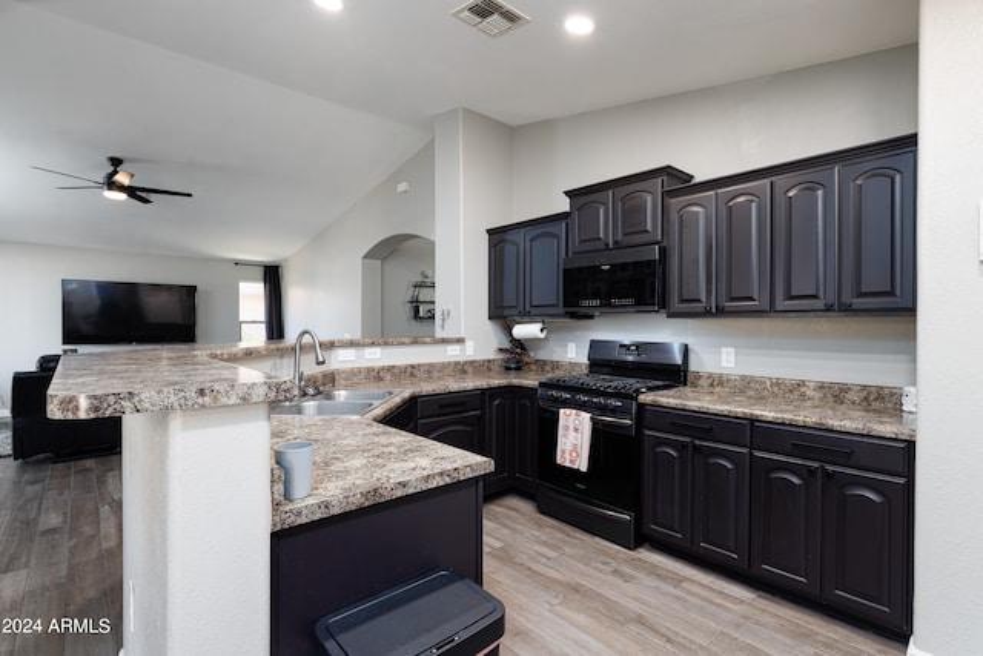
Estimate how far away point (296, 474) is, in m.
1.020
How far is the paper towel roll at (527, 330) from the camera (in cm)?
385.9
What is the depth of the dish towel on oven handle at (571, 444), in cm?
297.9
